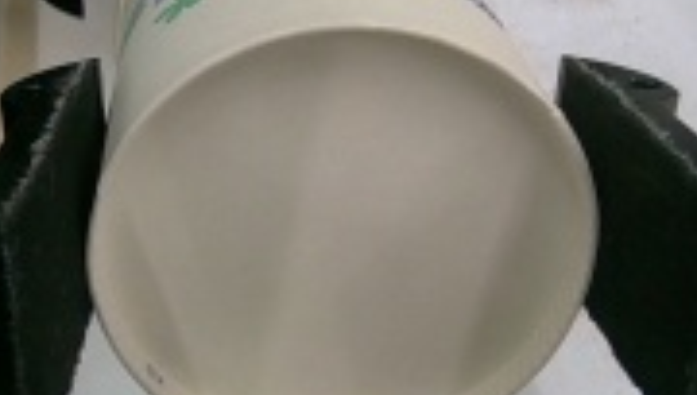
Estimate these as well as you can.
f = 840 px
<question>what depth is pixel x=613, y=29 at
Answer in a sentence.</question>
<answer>Pixel x=613, y=29 sits 31.3 cm from the camera.</answer>
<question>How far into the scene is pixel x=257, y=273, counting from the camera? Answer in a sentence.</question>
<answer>Pixel x=257, y=273 has a depth from the camera of 8.5 cm.</answer>
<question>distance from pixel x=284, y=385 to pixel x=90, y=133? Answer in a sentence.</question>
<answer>The Euclidean distance from pixel x=284, y=385 to pixel x=90, y=133 measures 3.4 cm.</answer>
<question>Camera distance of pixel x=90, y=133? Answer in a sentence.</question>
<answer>Along the camera's viewing axis, pixel x=90, y=133 is 8.9 cm out.</answer>
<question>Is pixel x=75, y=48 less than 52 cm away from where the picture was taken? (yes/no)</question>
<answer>yes</answer>
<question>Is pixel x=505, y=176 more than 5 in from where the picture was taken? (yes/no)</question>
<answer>no</answer>
